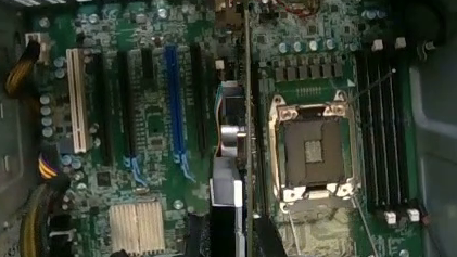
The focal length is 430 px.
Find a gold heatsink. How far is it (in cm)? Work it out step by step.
Pixel: (137, 226)
Edge pixels: (134, 202), (139, 255)
Apparent size = √((139 − 134)² + (255 − 202)²) = 53 px
Real size ≈ 4.5 cm
Depth = focal length × real size ÷ apparent size = 430 × 4.5 ÷ 53 = 36.5 cm
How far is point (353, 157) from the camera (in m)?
0.373
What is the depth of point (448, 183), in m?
0.332
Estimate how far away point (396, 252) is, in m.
0.374
